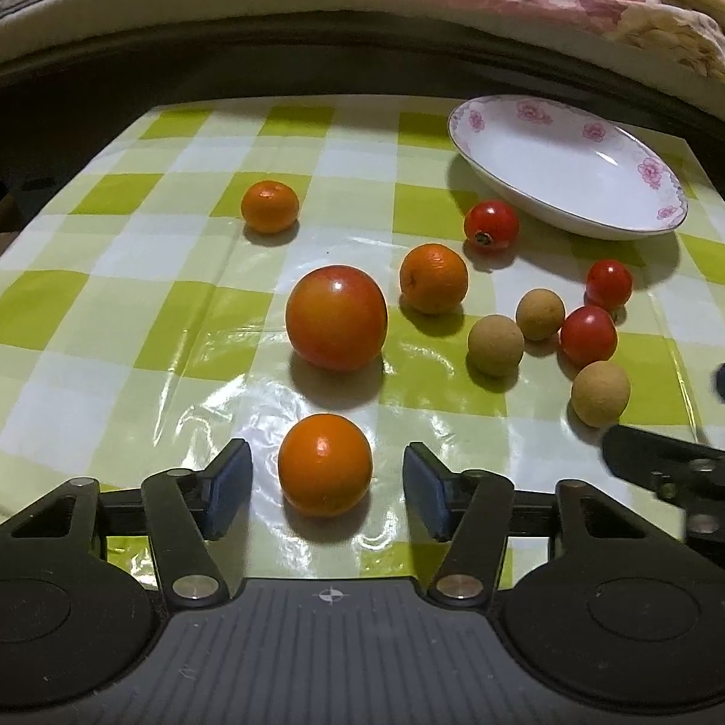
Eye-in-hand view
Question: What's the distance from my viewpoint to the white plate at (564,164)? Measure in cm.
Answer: Close to 29.9 cm.

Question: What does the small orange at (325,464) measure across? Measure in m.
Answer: About 0.032 m, judging by the image.

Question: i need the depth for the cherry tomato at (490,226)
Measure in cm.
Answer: Depth: 23.0 cm.

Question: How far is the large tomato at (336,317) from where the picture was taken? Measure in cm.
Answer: Approximately 17.3 cm.

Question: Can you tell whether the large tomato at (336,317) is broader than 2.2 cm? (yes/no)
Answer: yes

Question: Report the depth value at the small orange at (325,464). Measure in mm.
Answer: It's 142 mm away.

